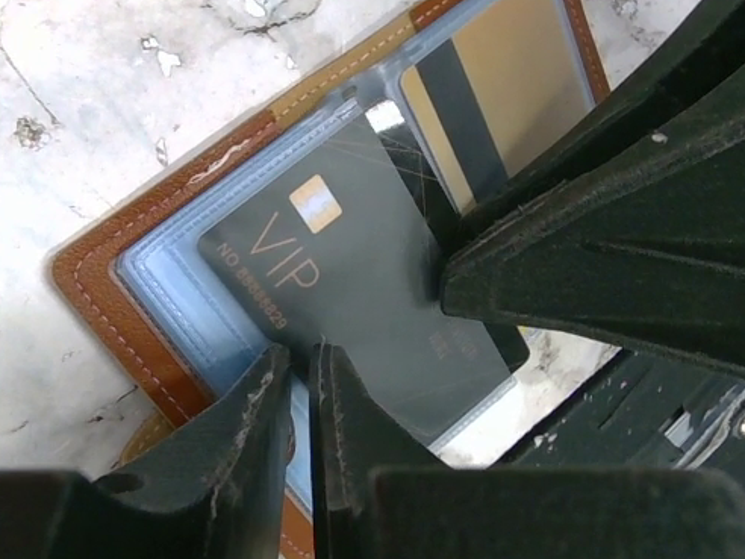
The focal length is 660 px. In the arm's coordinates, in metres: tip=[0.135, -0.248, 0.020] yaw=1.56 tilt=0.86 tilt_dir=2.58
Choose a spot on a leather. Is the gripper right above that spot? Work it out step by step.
Leather: pixel (94, 291)
Going straight down, the gripper lands at: (279, 346)
Offset right in the picture ≈ -0.043 m
Offset up in the picture ≈ 0.019 m
Picture right, in the arm's axes = (cos(yaw), sin(yaw)) = (cos(1.56), sin(1.56)) = (0.011, 1.000)
Picture up, in the arm's axes = (-sin(yaw), cos(yaw)) = (-1.000, 0.011)
Move = offset right × picture right + offset up × picture up = -0.043 × (0.011, 1.000) + 0.019 × (-1.000, 0.011) = (-0.019, -0.043) m
Target = tip + move = (0.135, -0.248) + (-0.019, -0.043) = (0.116, -0.291) m
Distance to move = √((-0.019)² + (-0.043)²) = 0.047 m
Lined up (within 0.02 m)? 0.047 ≥ 0.02, so no
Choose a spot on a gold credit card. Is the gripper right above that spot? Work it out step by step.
Gold credit card: pixel (495, 87)
Going straight down, the gripper lands at: (279, 346)
Offset right in the picture ≈ 0.061 m
Offset up in the picture ≈ 0.064 m
Picture right, in the arm's axes = (cos(yaw), sin(yaw)) = (cos(1.56), sin(1.56)) = (0.011, 1.000)
Picture up, in the arm's axes = (-sin(yaw), cos(yaw)) = (-1.000, 0.011)
Move = offset right × picture right + offset up × picture up = 0.061 × (0.011, 1.000) + 0.064 × (-1.000, 0.011) = (-0.063, 0.062) m
Target = tip + move = (0.135, -0.248) + (-0.063, 0.062) = (0.072, -0.186) m
Distance to move = √((-0.063)² + 0.062²) = 0.088 m
Lined up (within 0.02 m)? 0.088 ≥ 0.02, so no
